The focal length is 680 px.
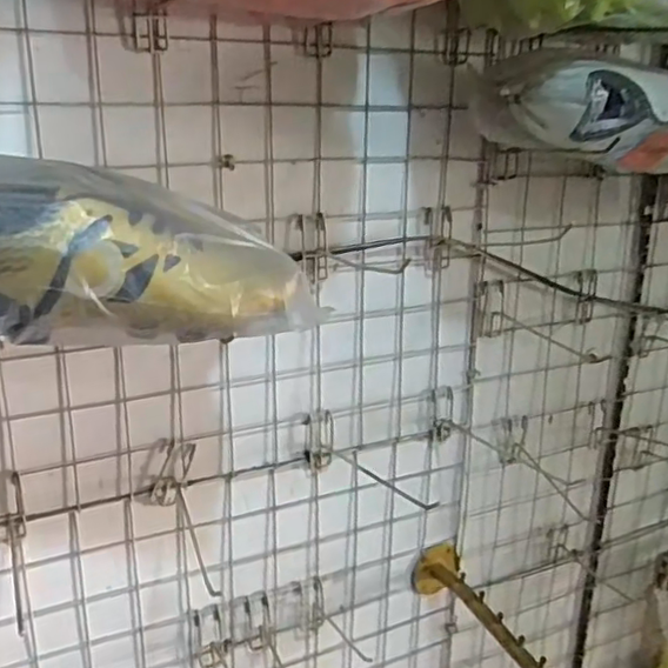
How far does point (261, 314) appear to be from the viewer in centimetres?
45.6

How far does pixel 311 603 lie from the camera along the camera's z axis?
2.595 ft

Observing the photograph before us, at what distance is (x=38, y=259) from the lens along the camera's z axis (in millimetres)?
393

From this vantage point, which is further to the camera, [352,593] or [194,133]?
[352,593]

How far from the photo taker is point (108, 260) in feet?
1.34

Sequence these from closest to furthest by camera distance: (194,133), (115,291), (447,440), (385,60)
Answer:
(115,291), (194,133), (385,60), (447,440)

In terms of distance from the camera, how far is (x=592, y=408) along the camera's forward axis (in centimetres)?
92.1

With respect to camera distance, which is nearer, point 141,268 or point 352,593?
point 141,268

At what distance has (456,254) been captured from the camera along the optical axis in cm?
74.0

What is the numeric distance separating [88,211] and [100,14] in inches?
8.49

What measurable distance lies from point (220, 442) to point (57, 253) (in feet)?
1.07

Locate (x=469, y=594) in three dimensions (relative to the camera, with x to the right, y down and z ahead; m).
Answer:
(0.160, 0.309, 0.824)

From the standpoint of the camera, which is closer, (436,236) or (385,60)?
(385,60)

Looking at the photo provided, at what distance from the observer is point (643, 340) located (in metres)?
0.93

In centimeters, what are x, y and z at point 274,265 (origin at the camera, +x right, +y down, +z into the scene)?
(-4.2, -4.8, 46.9)

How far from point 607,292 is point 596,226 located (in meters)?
0.09

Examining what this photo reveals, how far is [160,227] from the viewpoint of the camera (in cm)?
43.1

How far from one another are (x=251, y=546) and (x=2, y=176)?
0.47 meters

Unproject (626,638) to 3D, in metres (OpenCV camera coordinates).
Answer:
(0.450, 0.470, 1.086)

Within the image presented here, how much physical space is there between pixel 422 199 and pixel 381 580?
455mm

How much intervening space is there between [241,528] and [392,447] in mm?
191

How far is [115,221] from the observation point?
1.360ft

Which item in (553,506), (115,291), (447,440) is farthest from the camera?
(553,506)
